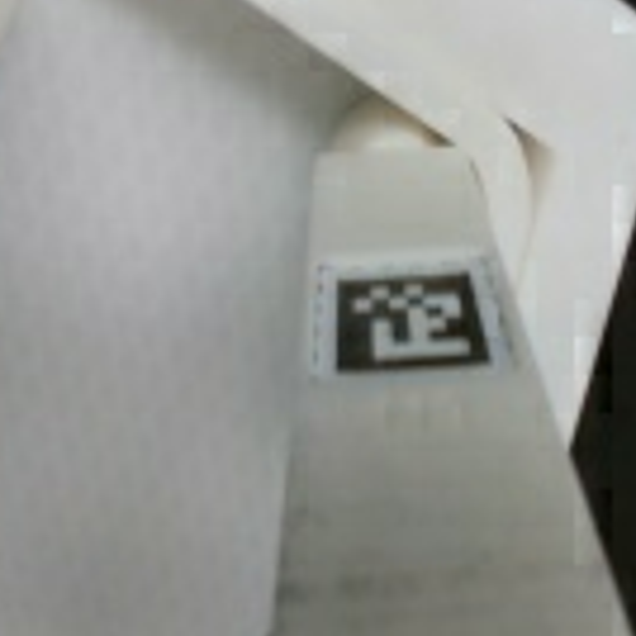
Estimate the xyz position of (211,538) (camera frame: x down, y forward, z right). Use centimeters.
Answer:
(3.3, 20.1, -2.8)

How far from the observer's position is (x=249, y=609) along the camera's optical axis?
205 mm

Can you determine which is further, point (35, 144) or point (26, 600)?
point (26, 600)

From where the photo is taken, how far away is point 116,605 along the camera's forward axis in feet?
0.673

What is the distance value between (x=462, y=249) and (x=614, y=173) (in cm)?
6.2

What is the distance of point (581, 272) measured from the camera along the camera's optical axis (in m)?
0.160

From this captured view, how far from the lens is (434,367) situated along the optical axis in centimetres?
9.5

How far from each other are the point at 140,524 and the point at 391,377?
12.3cm

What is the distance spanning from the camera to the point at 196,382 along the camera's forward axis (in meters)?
0.193

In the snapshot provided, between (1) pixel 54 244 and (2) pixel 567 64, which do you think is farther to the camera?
(1) pixel 54 244

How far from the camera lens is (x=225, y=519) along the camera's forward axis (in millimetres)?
200

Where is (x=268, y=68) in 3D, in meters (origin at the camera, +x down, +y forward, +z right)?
(-0.033, 0.178, -0.012)

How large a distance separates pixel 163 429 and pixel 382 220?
0.093 m

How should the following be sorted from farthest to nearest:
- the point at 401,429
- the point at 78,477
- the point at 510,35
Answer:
the point at 78,477, the point at 510,35, the point at 401,429

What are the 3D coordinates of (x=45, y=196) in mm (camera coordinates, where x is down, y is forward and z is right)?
(-16, 185, -64)

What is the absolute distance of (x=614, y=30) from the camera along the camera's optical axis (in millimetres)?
151

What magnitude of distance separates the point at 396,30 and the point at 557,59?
1.33 inches

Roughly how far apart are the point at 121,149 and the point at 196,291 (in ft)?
0.084

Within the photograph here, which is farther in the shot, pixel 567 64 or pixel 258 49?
pixel 258 49

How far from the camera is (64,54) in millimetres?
178

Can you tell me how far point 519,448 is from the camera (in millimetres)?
84

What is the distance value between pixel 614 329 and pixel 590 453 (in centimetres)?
2.1

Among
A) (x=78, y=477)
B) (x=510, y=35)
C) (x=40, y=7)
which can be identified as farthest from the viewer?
(x=78, y=477)
